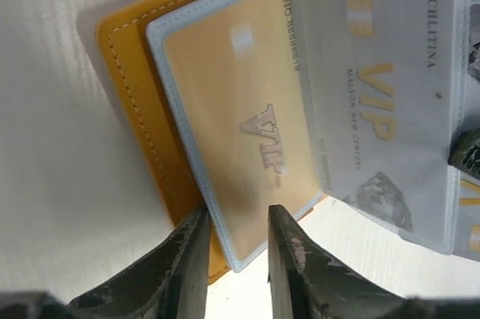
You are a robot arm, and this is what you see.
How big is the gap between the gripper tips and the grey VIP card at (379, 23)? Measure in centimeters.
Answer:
7.5
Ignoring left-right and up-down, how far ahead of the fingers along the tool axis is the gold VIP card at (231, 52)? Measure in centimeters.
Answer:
2.9
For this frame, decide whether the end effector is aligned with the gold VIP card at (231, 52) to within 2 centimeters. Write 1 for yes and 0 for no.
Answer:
0
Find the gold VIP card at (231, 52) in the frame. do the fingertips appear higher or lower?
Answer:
lower
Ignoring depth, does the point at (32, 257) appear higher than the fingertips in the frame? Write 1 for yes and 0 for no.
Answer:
0
